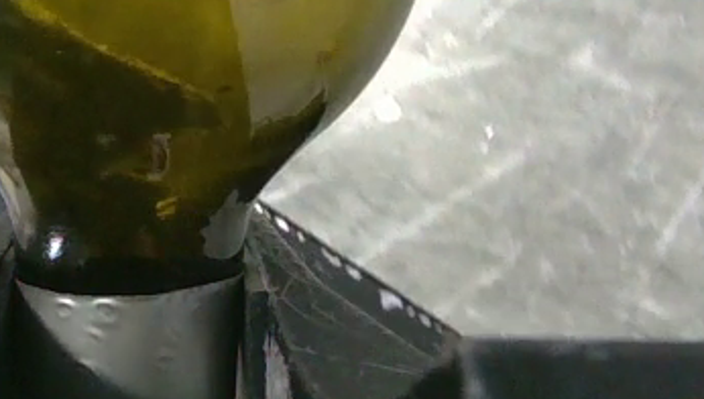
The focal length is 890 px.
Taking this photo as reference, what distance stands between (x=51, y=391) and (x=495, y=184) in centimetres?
29.8

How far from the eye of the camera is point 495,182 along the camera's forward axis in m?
0.382

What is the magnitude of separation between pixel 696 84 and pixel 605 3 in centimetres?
4.3

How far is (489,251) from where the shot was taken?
15.48 inches

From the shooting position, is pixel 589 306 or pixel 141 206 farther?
pixel 589 306

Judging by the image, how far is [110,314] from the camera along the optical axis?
99mm

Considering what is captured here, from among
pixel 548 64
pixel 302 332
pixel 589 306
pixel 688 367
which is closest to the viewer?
pixel 688 367

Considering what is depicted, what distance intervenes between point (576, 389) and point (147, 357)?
7.2cm

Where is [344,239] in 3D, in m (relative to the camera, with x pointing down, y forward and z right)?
(0.018, 0.416, -0.005)

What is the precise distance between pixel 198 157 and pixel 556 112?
28.5 cm

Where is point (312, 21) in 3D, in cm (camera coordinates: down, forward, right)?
(-1.9, 9.3, -0.4)

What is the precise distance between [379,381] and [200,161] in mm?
34

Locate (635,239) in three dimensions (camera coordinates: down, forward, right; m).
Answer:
(0.014, 0.370, 0.106)

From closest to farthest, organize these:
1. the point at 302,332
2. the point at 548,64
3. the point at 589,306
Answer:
1. the point at 302,332
2. the point at 548,64
3. the point at 589,306

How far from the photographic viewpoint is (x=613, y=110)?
1.168 feet

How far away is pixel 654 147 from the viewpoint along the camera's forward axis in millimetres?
356

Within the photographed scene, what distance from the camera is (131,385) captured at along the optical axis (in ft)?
0.327

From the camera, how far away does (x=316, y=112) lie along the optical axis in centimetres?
10.2

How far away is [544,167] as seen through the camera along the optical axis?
37.2 cm

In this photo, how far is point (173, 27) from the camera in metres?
0.086

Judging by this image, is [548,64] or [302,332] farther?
[548,64]

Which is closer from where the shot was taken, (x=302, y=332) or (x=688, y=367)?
(x=688, y=367)

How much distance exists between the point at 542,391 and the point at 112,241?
73mm
